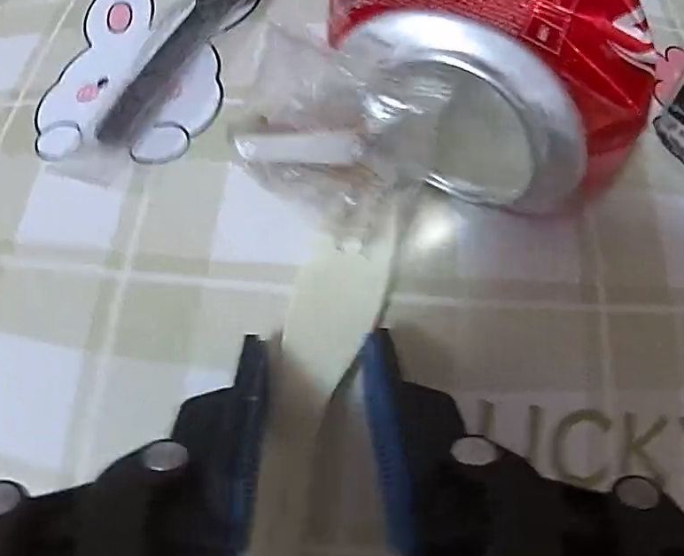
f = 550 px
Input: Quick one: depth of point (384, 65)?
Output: about 11.1 cm
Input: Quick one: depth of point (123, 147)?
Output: about 16.0 cm
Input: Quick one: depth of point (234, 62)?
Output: about 17.2 cm
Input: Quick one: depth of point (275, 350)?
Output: about 13.5 cm
